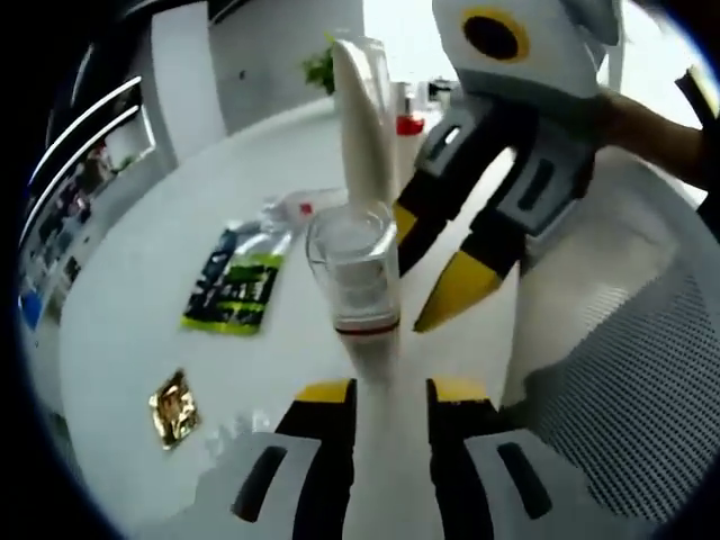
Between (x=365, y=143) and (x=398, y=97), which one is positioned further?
(x=398, y=97)

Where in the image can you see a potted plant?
(317, 69)

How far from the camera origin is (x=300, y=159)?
16.85 inches

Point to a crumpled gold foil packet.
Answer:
(171, 407)

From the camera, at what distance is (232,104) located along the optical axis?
1871mm

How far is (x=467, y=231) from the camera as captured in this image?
0.25 m

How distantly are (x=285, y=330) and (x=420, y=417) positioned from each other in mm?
125

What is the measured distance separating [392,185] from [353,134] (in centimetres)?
4.0

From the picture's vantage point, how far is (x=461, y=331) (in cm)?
17.7

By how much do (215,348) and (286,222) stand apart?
0.17 metres

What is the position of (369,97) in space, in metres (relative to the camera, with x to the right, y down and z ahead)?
(-0.006, -0.083, 0.088)

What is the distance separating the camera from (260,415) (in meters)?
0.14

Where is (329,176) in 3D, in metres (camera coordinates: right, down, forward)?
(-0.086, -0.164, 0.359)

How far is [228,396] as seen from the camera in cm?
14.3

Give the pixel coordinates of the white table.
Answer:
(125,338)

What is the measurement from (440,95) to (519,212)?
94.1 centimetres

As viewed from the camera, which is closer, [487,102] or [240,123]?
[487,102]

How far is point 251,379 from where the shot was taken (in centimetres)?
15.4

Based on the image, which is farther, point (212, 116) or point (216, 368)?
point (212, 116)

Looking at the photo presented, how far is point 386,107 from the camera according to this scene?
0.11 meters
